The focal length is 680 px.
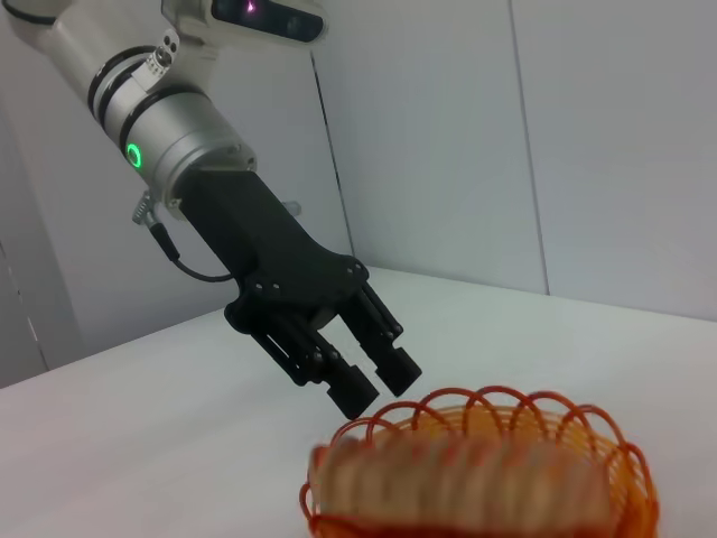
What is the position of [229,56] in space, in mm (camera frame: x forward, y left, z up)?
(950, 190, 298)

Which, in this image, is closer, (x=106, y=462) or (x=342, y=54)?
(x=106, y=462)

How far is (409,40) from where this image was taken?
76.9 cm

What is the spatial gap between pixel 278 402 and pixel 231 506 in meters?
0.147

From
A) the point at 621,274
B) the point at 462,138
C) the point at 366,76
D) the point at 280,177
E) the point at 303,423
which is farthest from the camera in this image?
the point at 280,177

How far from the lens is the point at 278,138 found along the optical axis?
99.7cm

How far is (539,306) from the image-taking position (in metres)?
0.665

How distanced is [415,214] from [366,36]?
0.227 m

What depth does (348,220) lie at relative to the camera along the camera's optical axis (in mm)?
1034

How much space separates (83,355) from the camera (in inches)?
35.64

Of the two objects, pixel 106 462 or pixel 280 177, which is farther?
pixel 280 177

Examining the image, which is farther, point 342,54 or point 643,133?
point 342,54

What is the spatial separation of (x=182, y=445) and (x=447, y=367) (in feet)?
0.727

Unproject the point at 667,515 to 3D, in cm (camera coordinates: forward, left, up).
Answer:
(33.2, -14.6, -11.8)

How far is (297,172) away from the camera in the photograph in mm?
1016

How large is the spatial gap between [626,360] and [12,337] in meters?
0.821

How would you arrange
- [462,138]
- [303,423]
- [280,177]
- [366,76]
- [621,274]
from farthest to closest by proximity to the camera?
[280,177], [366,76], [462,138], [621,274], [303,423]

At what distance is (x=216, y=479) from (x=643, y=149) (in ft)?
1.354

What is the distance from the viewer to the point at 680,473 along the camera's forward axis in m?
0.361

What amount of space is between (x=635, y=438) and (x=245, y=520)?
0.776 ft

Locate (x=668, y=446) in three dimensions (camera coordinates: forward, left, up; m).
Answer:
(0.388, -0.171, -0.100)

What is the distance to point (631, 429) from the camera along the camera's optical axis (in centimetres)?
41.3

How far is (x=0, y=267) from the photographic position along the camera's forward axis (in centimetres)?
93.9
